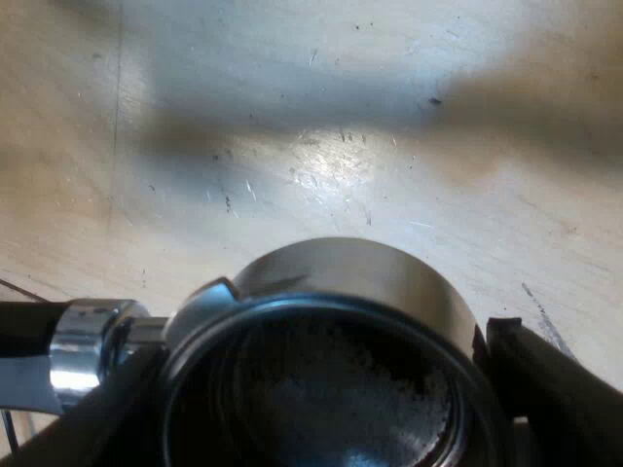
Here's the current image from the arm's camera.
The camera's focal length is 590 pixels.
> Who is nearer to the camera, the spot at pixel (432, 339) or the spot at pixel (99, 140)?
spot at pixel (432, 339)
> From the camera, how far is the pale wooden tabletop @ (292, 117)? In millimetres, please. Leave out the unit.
261
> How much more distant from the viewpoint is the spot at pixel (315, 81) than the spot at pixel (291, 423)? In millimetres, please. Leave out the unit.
128
